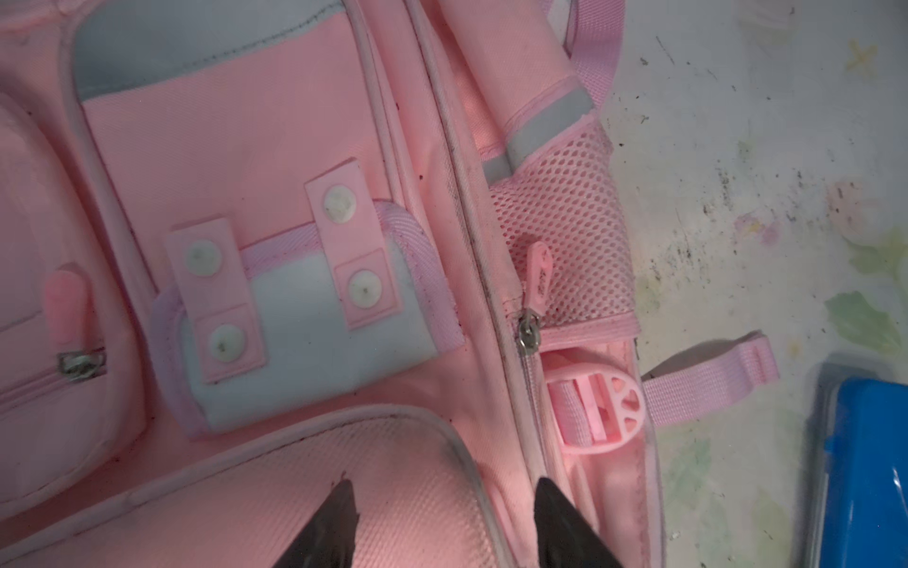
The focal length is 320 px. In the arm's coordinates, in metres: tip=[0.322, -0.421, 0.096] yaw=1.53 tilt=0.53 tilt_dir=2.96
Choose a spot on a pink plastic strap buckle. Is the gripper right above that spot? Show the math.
Pink plastic strap buckle: pixel (597, 408)
Spot straight below the gripper: (434, 467)
Gap right in the picture ≈ 0.066 m
Gap up in the picture ≈ 0.016 m
Picture right, in the arm's axes = (cos(yaw), sin(yaw)) = (cos(1.53), sin(1.53)) = (0.041, 0.999)
Picture up, in the arm's axes = (-sin(yaw), cos(yaw)) = (-0.999, 0.041)
Move = gap right * picture right + gap up * picture up = 0.066 * (0.041, 0.999) + 0.016 * (-0.999, 0.041) = (-0.013, 0.067) m
Target = tip + move = (0.322, -0.421) + (-0.013, 0.067) = (0.309, -0.354) m
Length of the move = sqrt((-0.013)^2 + 0.067^2) = 0.068 m
Lined up (within 0.02 m)? 0.068 >= 0.02, so no
